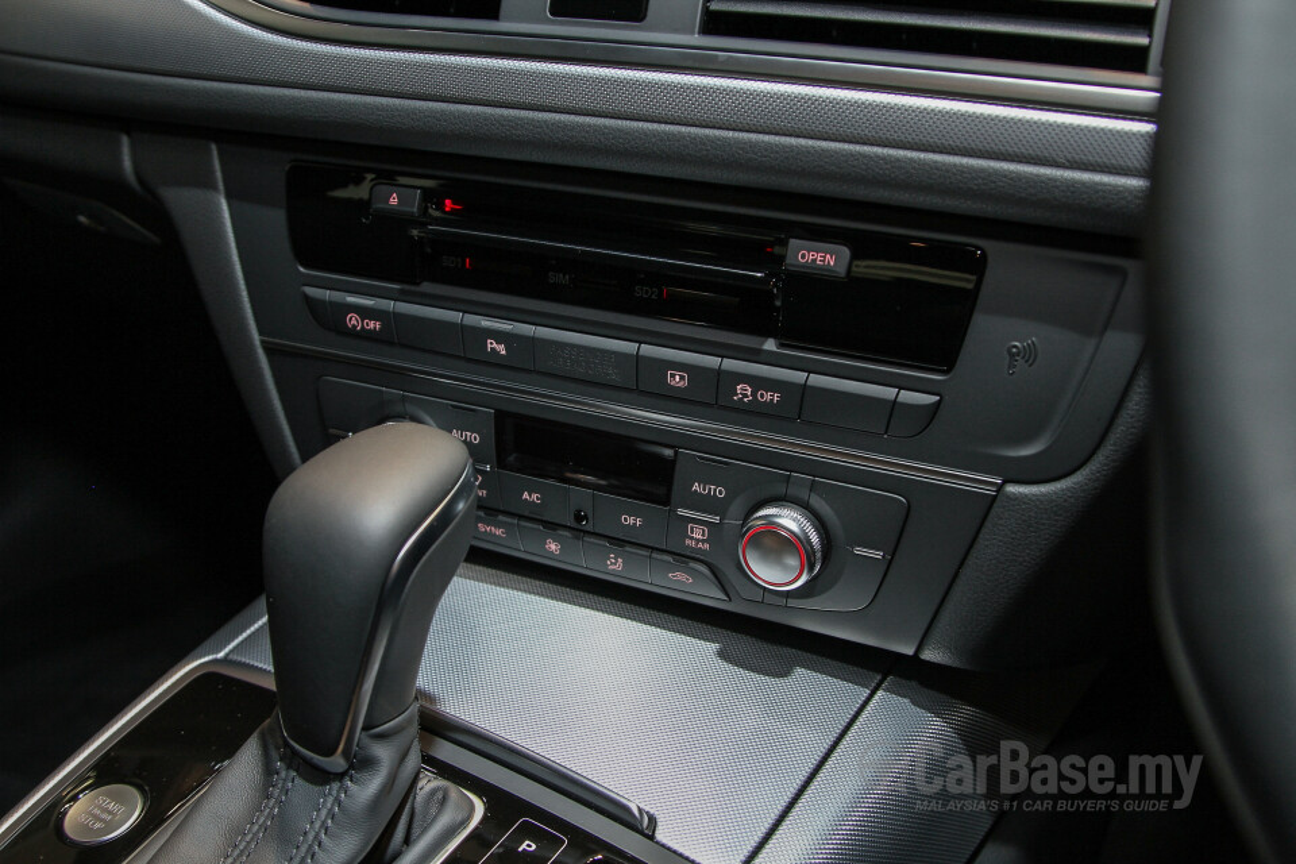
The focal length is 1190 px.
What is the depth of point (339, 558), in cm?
30.7
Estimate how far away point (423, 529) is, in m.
0.319
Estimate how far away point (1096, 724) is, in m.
0.498
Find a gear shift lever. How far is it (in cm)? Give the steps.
Location: (359, 579)
Edges: (308, 760), (405, 423)
Apparent size = sqrt((405 - 308)^2 + (760 - 423)^2) = 351 px
Actual size ≈ 9.4 cm
Distance = focal length * actual size / apparent size = 1190 * 9.4 / 351 = 31.9 cm
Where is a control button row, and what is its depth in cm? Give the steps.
Location: (632, 362)
Edges: (308, 303), (929, 421)
Apparent size = sqrt((929 - 308)^2 + (421 - 303)^2) = 632 px
Actual size ≈ 21.4 cm
Distance = focal length * actual size / apparent size = 1190 * 21.4 / 632 = 40.3 cm
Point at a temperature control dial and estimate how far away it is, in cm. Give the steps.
Location: (782, 546)
Edges: (780, 502), (783, 590)
Apparent size = sqrt((783 - 780)^2 + (590 - 502)^2) = 88 px
Actual size ≈ 3.0 cm
Distance = focal length * actual size / apparent size = 1190 * 3.0 / 88 = 40.6 cm
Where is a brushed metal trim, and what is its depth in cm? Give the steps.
Location: (650, 417)
Edges: (261, 342), (1001, 482)
Apparent size = sqrt((1001 - 261)^2 + (482 - 342)^2) = 753 px
Actual size ≈ 25.6 cm
Distance = focal length * actual size / apparent size = 1190 * 25.6 / 753 = 40.5 cm
